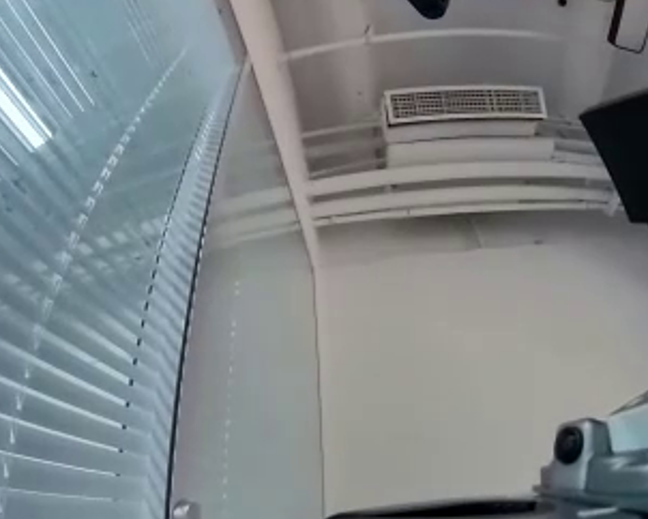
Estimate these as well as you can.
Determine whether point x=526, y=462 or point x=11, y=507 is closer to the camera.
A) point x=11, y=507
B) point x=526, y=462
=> A) point x=11, y=507
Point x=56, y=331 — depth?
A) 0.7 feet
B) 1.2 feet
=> A) 0.7 feet
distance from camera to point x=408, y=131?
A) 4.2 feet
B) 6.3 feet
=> B) 6.3 feet
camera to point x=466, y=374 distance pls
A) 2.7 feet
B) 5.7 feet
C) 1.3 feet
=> B) 5.7 feet
